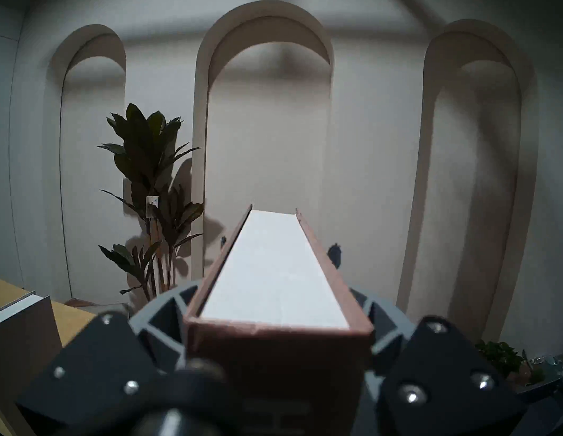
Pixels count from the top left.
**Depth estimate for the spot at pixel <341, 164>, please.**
Roughly 1.41 m

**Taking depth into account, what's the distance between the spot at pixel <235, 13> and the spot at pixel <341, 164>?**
Roughly 1.10 m

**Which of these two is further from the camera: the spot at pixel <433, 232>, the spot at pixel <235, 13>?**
The spot at pixel <433, 232>

